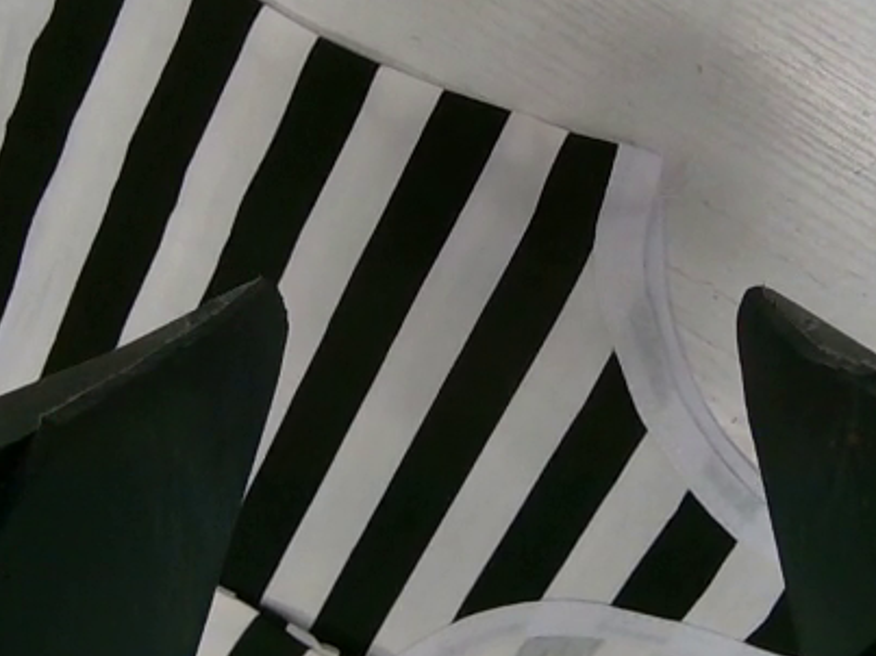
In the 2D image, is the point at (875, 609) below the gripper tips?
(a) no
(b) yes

b

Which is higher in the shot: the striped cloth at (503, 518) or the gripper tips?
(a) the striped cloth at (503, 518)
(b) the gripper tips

b

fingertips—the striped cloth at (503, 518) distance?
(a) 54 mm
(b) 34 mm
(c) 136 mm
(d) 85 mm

c

